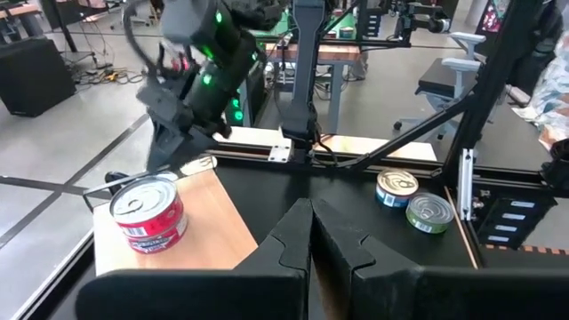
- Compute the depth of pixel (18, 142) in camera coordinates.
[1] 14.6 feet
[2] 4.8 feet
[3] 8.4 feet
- 3
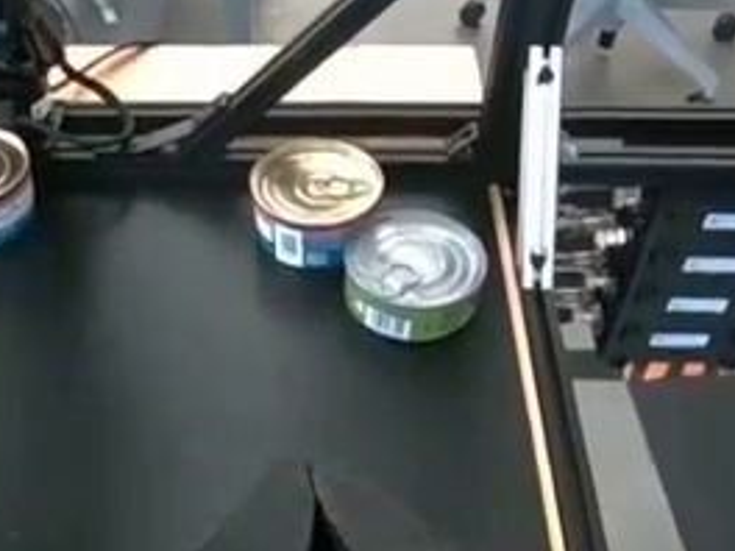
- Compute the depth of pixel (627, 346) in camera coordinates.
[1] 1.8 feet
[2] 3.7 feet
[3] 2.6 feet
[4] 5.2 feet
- 3
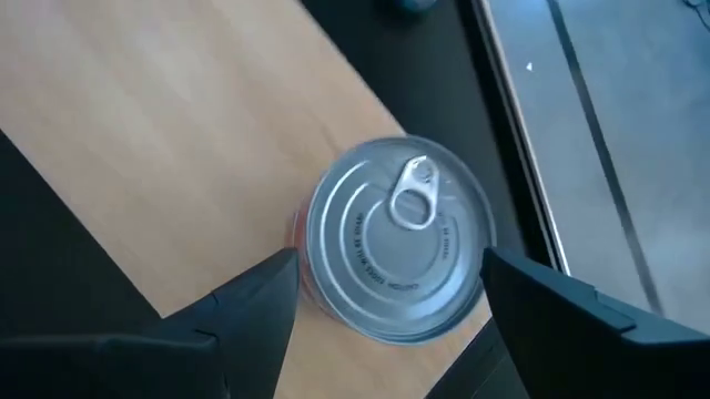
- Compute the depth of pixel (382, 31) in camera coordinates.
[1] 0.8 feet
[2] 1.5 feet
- 2
